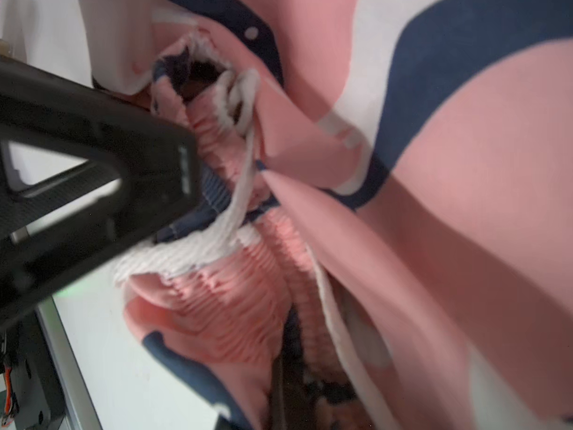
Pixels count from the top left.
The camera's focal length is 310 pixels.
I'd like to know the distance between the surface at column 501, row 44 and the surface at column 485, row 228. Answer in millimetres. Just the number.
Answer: 37
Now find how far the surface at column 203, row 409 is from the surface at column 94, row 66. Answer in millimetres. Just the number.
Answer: 131
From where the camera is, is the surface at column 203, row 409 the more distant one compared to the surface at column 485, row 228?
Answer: Yep
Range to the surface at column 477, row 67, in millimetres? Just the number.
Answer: 72
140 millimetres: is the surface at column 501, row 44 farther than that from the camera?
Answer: Nope
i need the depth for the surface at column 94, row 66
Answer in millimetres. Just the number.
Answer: 87
